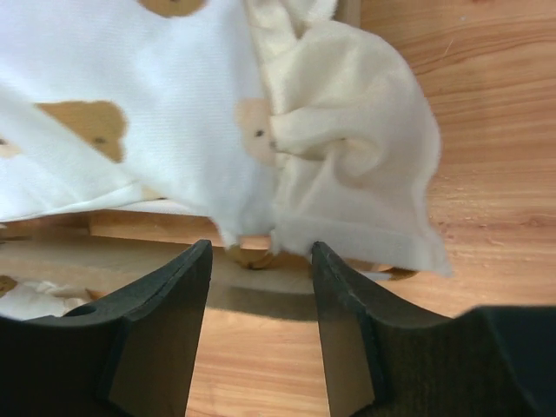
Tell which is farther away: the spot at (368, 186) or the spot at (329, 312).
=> the spot at (368, 186)
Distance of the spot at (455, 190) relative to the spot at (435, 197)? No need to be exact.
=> 15 millimeters
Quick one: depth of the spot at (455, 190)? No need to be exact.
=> 250 millimeters
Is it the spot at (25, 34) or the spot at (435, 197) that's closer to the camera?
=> the spot at (25, 34)
